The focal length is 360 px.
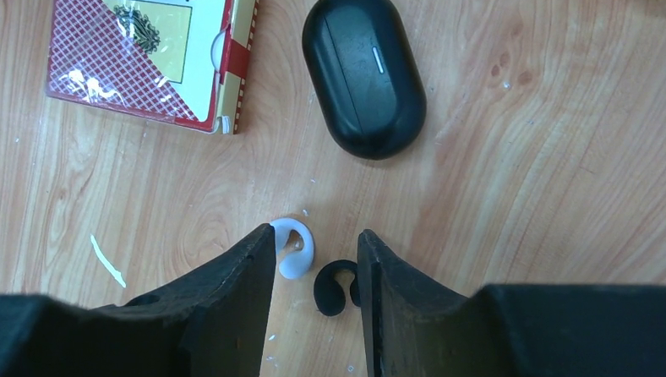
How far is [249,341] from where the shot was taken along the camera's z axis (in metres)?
0.10

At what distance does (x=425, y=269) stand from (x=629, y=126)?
0.307ft

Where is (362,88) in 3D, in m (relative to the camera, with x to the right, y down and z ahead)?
(0.011, -0.037, 0.133)

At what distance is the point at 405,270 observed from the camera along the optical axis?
97 mm

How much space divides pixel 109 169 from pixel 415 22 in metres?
0.17

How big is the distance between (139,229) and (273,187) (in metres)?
0.08

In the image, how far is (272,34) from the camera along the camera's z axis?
162mm

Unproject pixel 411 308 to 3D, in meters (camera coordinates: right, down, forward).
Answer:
(0.014, 0.021, 0.064)

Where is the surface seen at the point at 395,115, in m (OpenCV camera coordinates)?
(0.023, -0.027, 0.132)

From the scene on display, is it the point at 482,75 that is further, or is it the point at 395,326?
the point at 482,75

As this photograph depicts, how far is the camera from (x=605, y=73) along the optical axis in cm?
13.5

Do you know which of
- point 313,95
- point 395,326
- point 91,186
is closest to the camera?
point 395,326

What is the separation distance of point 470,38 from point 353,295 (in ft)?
0.38

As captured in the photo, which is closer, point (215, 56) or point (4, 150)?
point (215, 56)

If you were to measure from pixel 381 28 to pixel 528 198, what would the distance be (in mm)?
87

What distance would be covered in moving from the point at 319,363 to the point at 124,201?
0.13 meters

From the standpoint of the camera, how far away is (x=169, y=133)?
177 mm

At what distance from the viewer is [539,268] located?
0.479 ft

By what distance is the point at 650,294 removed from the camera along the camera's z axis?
0.03 m

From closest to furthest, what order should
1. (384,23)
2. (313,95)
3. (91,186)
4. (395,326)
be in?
(395,326) → (384,23) → (313,95) → (91,186)

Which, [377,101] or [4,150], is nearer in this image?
[377,101]

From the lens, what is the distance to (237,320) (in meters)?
0.09

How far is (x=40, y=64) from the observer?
0.626ft
